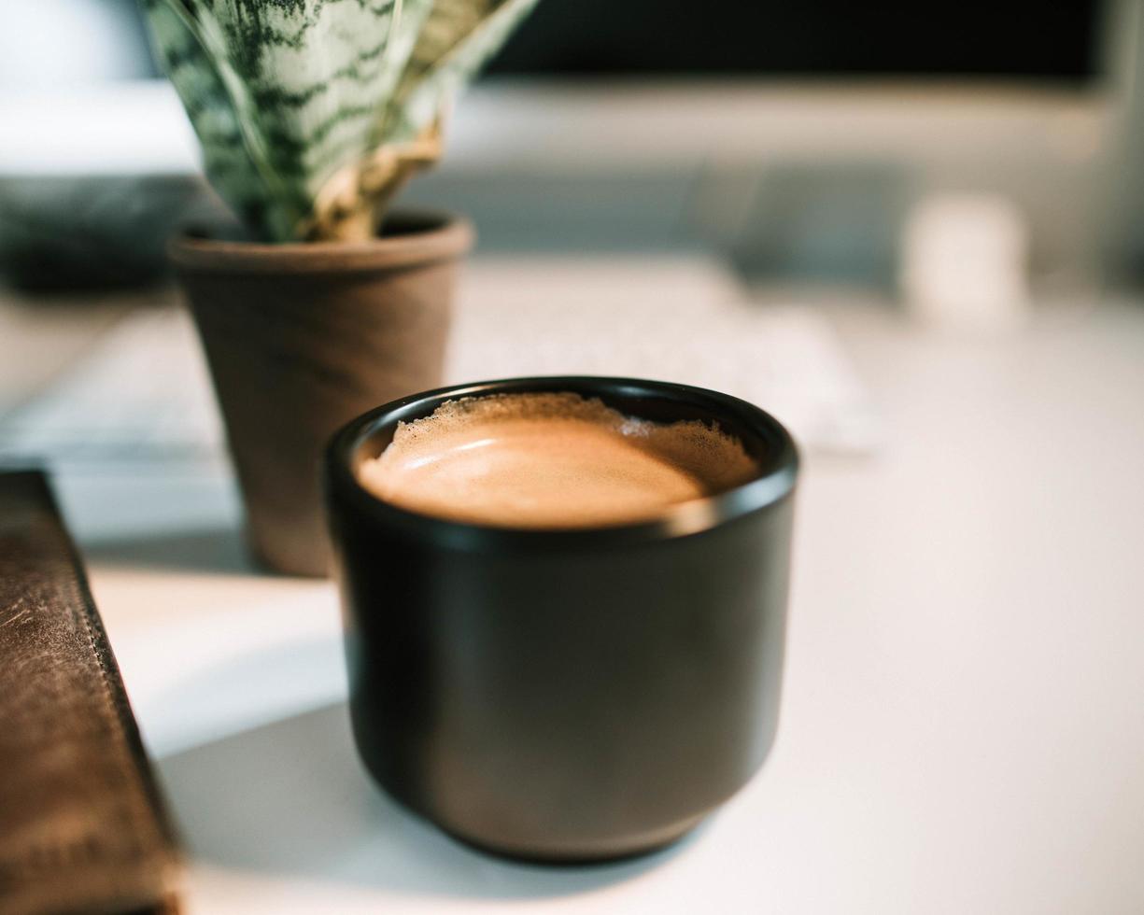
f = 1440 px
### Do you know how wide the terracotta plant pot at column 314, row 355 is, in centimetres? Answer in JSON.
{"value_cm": 8.8}

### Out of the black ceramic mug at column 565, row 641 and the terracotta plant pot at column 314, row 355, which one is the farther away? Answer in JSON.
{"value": "terracotta plant pot"}

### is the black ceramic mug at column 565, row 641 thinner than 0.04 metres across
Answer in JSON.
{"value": false}

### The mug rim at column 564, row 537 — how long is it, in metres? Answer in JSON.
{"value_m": 0.082}

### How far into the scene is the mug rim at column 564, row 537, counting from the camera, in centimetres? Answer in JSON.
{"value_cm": 23.5}

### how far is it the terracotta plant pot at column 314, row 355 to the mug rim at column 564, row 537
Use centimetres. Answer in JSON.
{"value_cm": 13.6}

